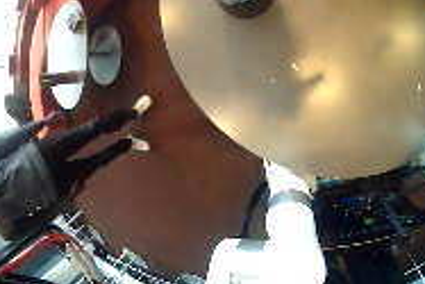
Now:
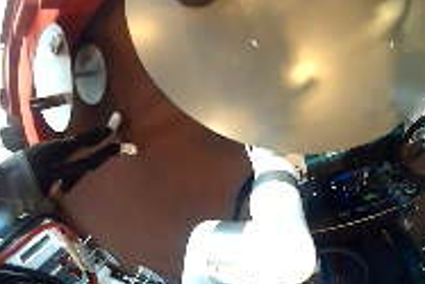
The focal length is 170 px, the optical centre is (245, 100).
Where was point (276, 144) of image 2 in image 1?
[293, 162]
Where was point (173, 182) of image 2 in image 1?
[172, 174]
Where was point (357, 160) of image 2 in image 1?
[364, 186]
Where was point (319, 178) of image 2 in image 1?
[326, 199]
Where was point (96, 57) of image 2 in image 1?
[113, 38]
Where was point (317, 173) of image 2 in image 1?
[324, 194]
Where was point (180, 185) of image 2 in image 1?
[179, 177]
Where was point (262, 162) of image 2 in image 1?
[280, 180]
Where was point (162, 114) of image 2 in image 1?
[172, 106]
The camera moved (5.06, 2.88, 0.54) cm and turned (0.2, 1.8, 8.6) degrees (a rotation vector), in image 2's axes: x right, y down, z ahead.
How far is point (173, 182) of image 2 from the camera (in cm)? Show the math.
Match in image 1: (172, 174)
Lens distortion: too large to triangulate
Estimated depth: about 139.2 cm
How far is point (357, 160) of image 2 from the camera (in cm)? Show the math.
Match in image 1: (364, 186)
Lens distortion: too large to triangulate
Estimated depth: about 40.6 cm
